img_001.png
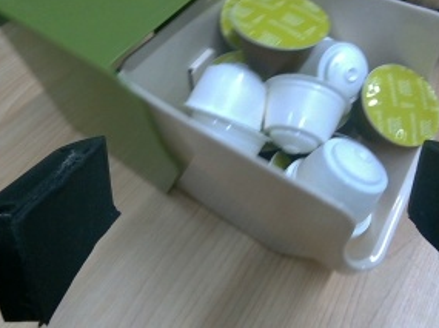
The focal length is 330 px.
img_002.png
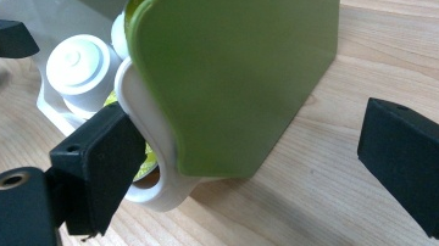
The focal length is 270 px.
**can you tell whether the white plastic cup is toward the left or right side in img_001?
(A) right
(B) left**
(A)

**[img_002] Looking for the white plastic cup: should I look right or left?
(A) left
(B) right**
(A)

